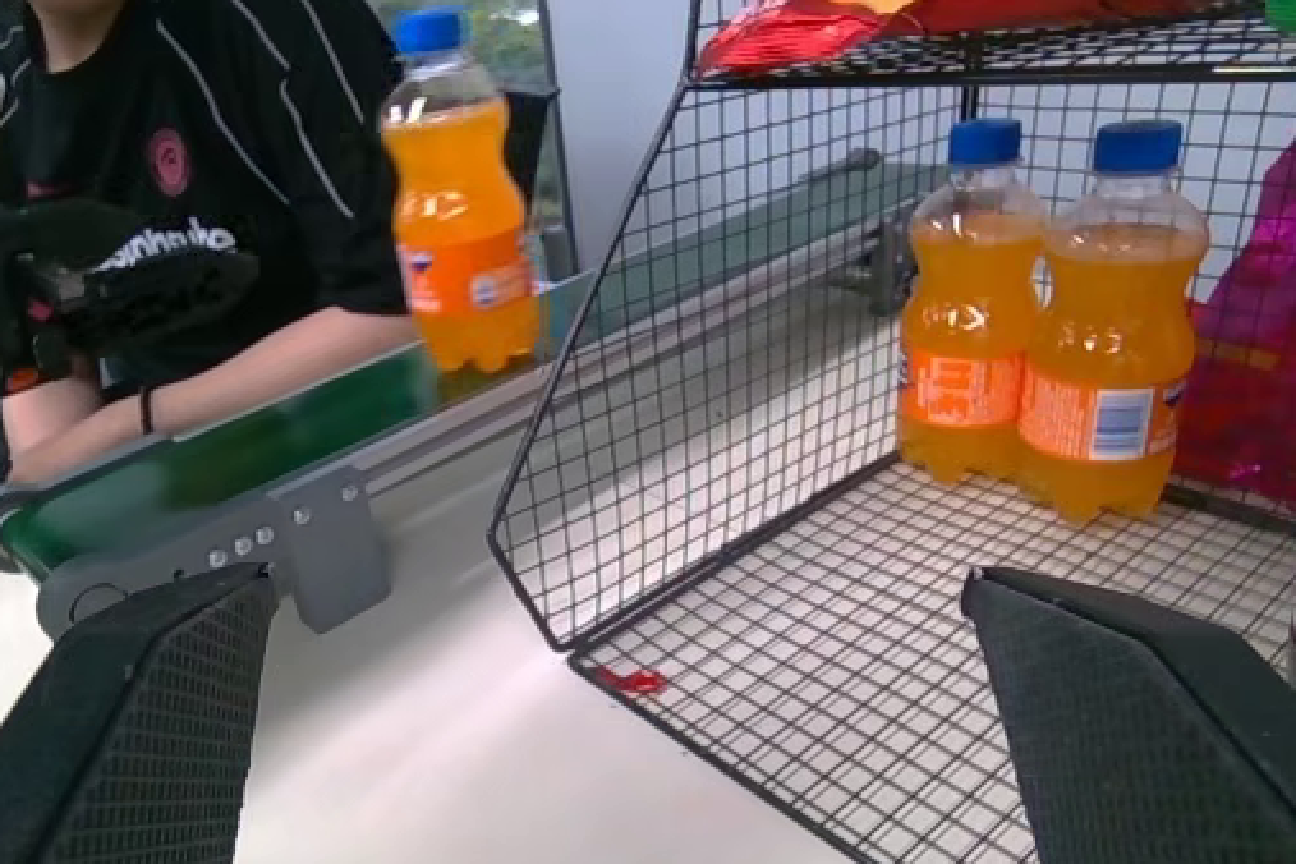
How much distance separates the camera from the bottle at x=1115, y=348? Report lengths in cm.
about 39.3 centimetres
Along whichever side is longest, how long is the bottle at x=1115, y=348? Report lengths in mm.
about 157 millimetres
